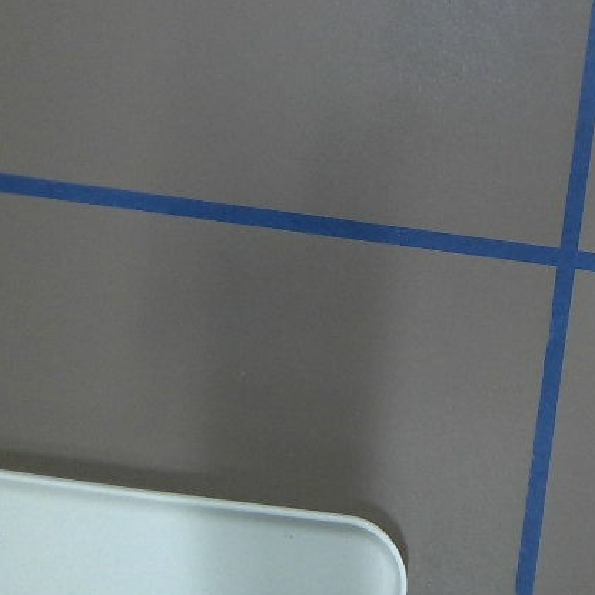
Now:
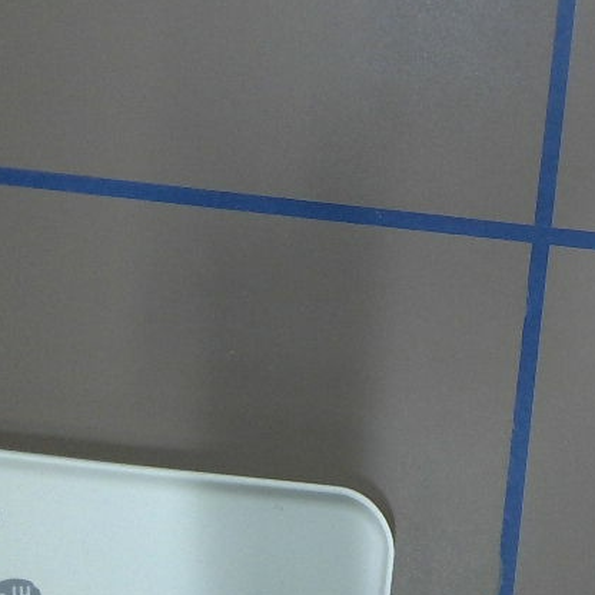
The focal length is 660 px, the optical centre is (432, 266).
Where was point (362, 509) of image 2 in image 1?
[374, 540]
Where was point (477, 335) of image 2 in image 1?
[497, 361]
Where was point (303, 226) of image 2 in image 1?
[319, 244]
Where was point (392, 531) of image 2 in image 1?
[405, 563]
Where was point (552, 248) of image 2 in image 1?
[578, 272]
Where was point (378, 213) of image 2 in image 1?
[397, 232]
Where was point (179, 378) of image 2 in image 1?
[187, 399]
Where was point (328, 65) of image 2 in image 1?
[347, 74]
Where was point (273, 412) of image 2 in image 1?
[284, 437]
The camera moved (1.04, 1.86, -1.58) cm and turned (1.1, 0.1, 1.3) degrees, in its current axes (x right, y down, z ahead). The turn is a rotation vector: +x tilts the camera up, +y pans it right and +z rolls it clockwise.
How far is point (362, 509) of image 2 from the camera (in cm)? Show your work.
In image 1: (374, 540)
Lens distortion: small
Corrected for the turn = (374, 540) rotated by (-1.1, -0.1, -1.3) degrees = (379, 556)
Parallax in y = 556 - 509 = 47 px
Pixels from centre = 556 - 266 = 290 px
Depth = (focal length * move down - pixels from centre * move ahead) / parallax = (660 * 1.86 - 290 * (-1.58)) / 47 = (1227.6 - (-458.2)) / 47 = 1685.8 / 47 = 35.9 cm
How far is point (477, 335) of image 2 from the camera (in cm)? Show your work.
In image 1: (497, 361)
Lens distortion: small
Corrected for the turn = (497, 361) rotated by (-1.1, -0.1, -1.3) degrees = (498, 372)
Parallax in y = 372 - 335 = 37 px
Pixels from centre = 372 - 266 = 106 px
Depth = (focal length * move down - pixels from centre * move ahead) / parallax = (660 * 1.86 - 106 * (-1.58)) / 37 = (1227.6 - (-167.48)) / 37 = 1395.08 / 37 = 37.7 cm
